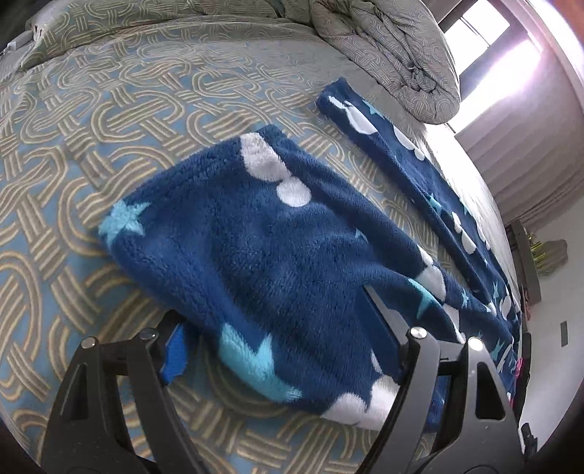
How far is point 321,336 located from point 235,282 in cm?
5.0

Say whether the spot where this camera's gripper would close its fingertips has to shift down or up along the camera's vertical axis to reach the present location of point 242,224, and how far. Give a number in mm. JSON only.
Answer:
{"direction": "up", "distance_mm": 41}

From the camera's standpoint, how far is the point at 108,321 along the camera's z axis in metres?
0.074

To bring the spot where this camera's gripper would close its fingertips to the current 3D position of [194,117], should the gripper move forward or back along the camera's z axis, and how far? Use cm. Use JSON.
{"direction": "forward", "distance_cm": 3.0}

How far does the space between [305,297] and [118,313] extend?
93 mm

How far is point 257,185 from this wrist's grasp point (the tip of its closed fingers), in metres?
0.067

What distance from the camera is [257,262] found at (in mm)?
107

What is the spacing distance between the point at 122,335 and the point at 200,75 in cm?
25.8

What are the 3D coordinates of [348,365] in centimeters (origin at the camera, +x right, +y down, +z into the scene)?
(3.4, 6.9, 10.2)

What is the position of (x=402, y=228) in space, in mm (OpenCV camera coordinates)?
(128, -8, 222)

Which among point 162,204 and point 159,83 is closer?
point 162,204

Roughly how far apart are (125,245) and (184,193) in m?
0.040

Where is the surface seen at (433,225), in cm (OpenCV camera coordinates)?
(20.4, -1.4, 26.0)

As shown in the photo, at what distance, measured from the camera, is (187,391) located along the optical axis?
0.260 ft

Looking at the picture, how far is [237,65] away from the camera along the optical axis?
235mm

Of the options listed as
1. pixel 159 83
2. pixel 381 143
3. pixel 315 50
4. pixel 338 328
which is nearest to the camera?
pixel 338 328

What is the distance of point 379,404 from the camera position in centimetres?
9.5

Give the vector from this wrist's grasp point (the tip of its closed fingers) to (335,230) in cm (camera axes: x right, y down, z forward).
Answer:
(3.4, -3.8, 1.4)

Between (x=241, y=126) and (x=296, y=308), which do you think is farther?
(x=241, y=126)

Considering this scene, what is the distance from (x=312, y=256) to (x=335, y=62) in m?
0.558

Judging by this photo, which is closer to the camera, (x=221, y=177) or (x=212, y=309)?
(x=212, y=309)

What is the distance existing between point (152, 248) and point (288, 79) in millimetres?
303

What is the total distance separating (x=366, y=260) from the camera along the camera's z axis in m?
0.149

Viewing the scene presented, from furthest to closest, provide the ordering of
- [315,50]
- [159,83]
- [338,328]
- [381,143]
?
[315,50] > [381,143] > [159,83] > [338,328]

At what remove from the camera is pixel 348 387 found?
3.78 inches

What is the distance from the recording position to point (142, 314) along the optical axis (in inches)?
3.39

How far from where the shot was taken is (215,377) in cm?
8.8
